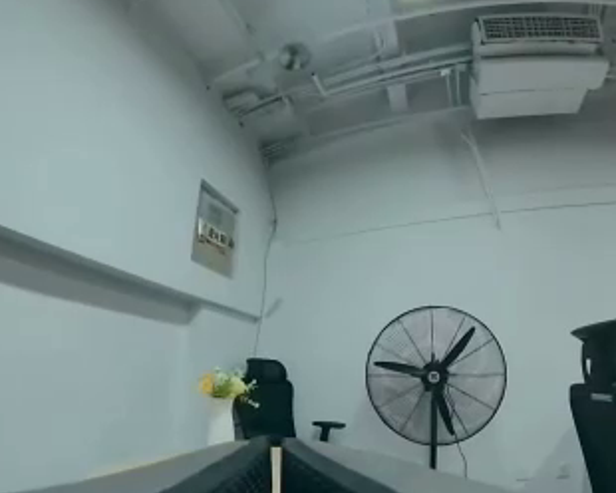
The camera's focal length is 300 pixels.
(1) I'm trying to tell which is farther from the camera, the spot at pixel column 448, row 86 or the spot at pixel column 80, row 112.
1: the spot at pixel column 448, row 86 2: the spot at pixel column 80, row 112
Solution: 1
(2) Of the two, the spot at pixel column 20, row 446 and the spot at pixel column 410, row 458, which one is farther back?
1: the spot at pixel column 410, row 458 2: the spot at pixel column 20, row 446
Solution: 1
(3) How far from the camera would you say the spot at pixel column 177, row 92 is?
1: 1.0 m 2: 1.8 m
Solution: 2
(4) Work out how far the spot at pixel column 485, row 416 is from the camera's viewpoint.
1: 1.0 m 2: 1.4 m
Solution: 2
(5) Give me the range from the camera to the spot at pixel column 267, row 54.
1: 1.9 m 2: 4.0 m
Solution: 1
